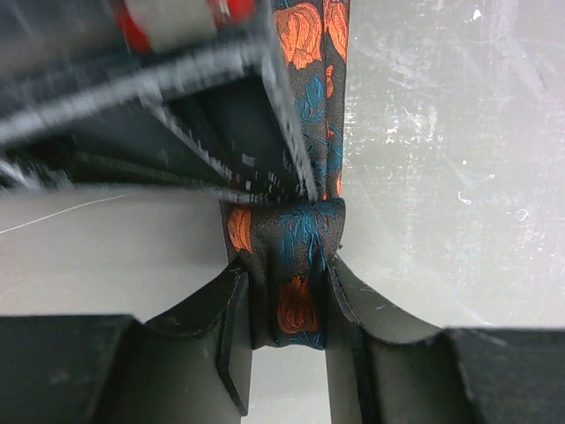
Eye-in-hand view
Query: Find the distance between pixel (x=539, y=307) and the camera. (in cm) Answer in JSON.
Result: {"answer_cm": 16.6}
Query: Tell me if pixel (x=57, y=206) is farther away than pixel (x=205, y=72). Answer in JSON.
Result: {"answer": true}
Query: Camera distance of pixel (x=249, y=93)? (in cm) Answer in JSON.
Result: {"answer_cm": 7.8}
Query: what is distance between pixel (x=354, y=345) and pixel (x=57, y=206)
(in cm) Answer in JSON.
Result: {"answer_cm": 14.6}
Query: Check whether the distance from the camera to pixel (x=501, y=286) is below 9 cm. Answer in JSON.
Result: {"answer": false}
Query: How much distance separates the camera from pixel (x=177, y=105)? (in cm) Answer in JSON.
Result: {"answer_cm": 7.8}
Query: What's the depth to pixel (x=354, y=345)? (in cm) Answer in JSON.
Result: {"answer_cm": 6.1}
